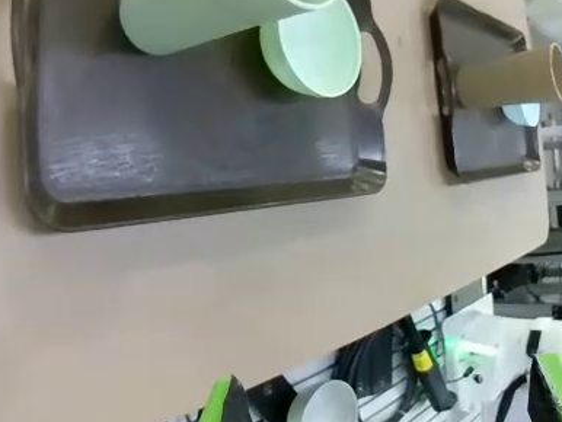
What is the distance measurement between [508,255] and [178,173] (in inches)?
27.70

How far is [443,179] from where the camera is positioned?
723 millimetres

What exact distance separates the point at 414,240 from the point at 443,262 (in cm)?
8.8

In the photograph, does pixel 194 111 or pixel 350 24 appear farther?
pixel 350 24

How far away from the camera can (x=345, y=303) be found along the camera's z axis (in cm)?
56.3

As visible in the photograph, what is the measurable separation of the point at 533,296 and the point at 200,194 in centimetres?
271.4

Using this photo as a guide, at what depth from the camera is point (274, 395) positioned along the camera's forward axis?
0.657m

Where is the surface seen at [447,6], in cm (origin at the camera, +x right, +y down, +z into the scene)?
(25.0, -31.3, 74.0)

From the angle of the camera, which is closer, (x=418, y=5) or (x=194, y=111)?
(x=194, y=111)

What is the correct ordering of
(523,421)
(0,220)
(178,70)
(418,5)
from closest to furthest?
(0,220)
(178,70)
(418,5)
(523,421)

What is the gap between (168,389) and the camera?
1.323ft

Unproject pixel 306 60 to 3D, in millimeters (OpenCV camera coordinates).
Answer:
(23, -144, 495)

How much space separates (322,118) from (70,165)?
0.272 meters

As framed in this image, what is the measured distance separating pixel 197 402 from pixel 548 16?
4349 mm

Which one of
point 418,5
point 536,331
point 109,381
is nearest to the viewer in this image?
point 109,381

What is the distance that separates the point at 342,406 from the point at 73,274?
45.7cm

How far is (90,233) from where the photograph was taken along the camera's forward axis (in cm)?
36.4

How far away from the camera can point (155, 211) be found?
379 mm

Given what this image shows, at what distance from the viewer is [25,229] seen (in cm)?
33.0

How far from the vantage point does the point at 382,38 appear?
0.569 m

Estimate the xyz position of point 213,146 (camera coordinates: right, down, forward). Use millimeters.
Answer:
(-57, -53, 439)

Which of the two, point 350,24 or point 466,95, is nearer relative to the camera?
point 350,24

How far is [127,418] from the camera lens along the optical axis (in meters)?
0.376
